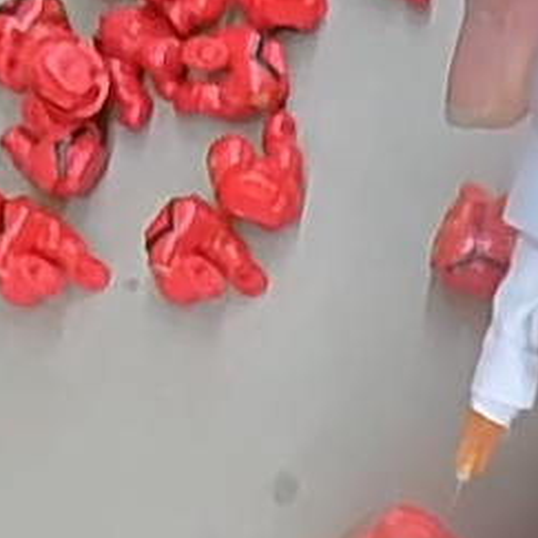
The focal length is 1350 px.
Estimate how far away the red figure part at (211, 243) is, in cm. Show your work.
Opposite edges: (147, 268), (262, 268)
Actual size ~ 2.3 cm
Size in pixels = 262 - 147 = 115 px
Depth = focal length * actual size / size in pixels = 1350 * 2.3 / 115 = 27.0 cm
